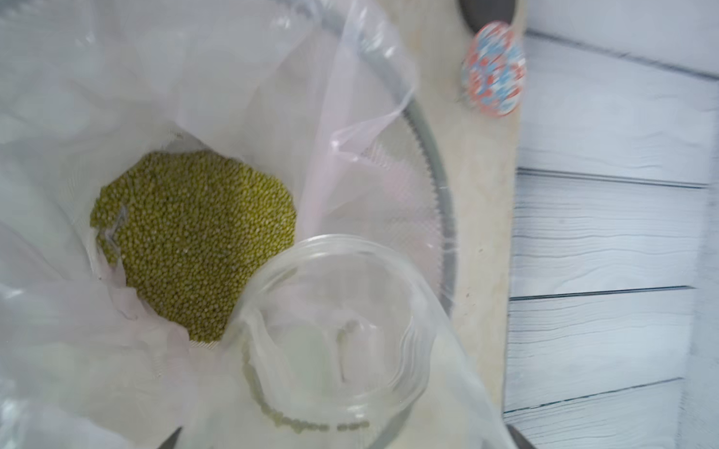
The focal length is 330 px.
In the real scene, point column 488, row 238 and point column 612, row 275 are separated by 7.2 inches, point to point.
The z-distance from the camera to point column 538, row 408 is 23.1 inches.
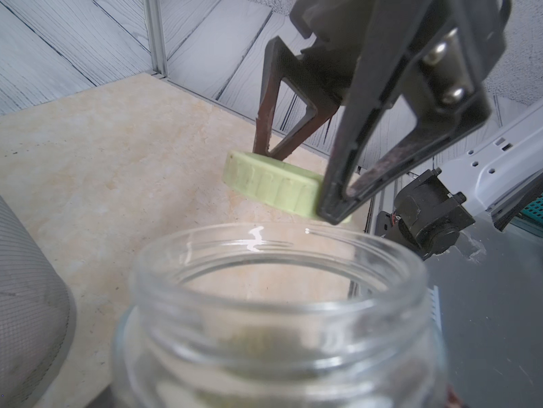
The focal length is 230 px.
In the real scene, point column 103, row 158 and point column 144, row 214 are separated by 6.0 inches, point to point.
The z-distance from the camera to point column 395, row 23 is 3.1 inches.
